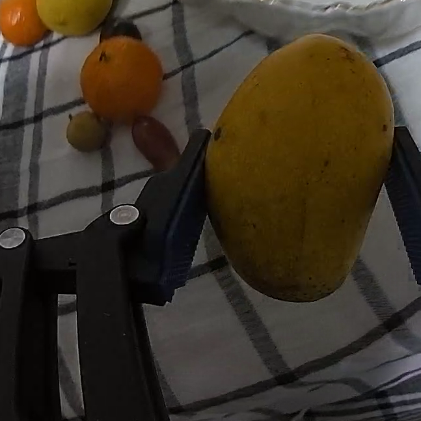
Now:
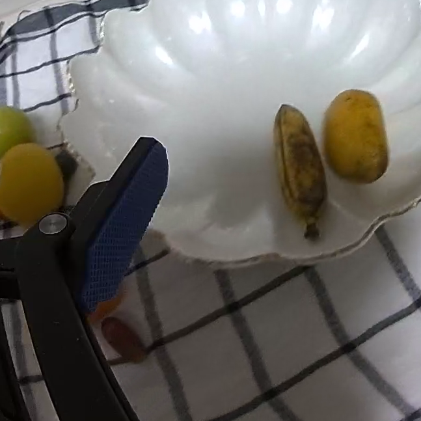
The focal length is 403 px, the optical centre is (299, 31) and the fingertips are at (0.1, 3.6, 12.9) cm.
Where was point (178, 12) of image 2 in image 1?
out of view
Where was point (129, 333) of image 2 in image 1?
[163, 135]
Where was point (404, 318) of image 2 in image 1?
out of view
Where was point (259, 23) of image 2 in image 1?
out of view
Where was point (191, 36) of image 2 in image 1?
out of view
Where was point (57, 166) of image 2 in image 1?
out of view
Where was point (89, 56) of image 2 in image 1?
out of view
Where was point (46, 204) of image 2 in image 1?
[92, 8]
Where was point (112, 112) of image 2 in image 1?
out of view
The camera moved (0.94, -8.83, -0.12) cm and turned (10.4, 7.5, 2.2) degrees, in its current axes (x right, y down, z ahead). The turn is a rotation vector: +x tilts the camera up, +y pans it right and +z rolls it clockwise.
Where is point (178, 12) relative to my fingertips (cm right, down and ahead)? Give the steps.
Same point in image 1: out of view, so can't triangulate
Depth by eye ≈ 35.5 cm
Right of the camera ≈ -11.0 cm
Down from the camera ≈ -1.7 cm
Offset = (right, down, depth) - fingertips = (-11.0, -1.7, 35.5) - (0.1, 3.6, 12.9) = (-11.1, -5.3, 22.6) cm
Would the fingertips close on that exact spot? no
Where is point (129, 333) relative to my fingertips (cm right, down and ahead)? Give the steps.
Same point in image 1: (163, 135)
Lens distortion: too large to triangulate
Depth by eye ≈ 16.8 cm
Right of the camera ≈ -9.8 cm
Down from the camera ≈ 17.4 cm
Offset = (right, down, depth) - fingertips = (-9.8, 17.4, 16.8) - (0.1, 3.6, 12.9) = (-9.9, 13.8, 3.9) cm
Would the fingertips close on that exact spot? no
